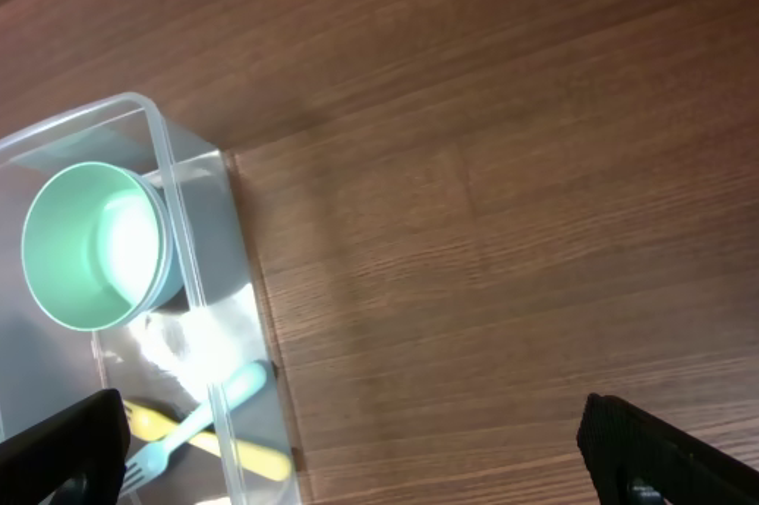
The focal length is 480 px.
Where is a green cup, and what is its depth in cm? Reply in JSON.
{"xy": [98, 243], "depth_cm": 38.1}
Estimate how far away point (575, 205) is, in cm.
31.5
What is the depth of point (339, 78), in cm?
36.2
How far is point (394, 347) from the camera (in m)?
0.340
